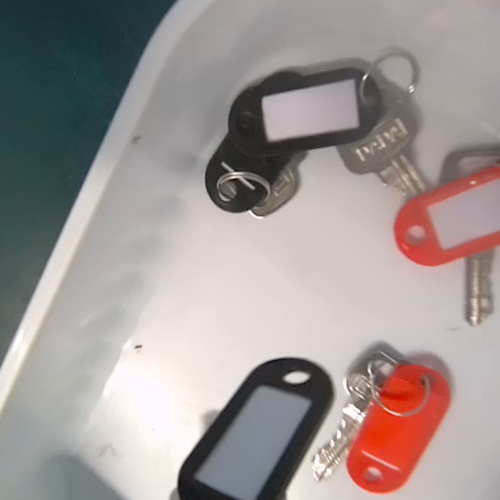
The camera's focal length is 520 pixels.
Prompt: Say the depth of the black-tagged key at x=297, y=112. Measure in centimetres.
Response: 16.1 cm

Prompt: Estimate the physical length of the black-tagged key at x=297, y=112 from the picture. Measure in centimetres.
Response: 4.8 cm

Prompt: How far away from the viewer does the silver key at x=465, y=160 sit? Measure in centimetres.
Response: 15.8 cm

